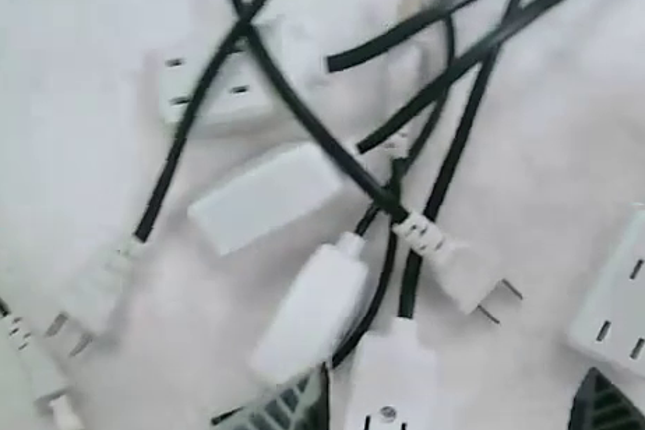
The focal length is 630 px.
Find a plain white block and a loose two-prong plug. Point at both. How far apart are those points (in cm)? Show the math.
Plain white block: pixel (270, 189), depth ~ 18.0 cm
Loose two-prong plug: pixel (478, 279), depth ~ 19.5 cm
Gap in the image plane ~ 6.7 cm
Depth gap = 19.5 - 18.0 = 1.5 cm
Total distance = sqrt(gap in the image plane**2 + depth gap**2) = sqrt(6.7**2 + 1.5**2) = 6.9 cm
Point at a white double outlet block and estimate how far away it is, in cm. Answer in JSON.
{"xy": [634, 293], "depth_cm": 19.6}
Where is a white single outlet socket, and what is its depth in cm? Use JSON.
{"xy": [387, 413], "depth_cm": 19.9}
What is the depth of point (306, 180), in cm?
18.0
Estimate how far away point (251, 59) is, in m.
0.185
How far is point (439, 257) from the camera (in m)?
0.191
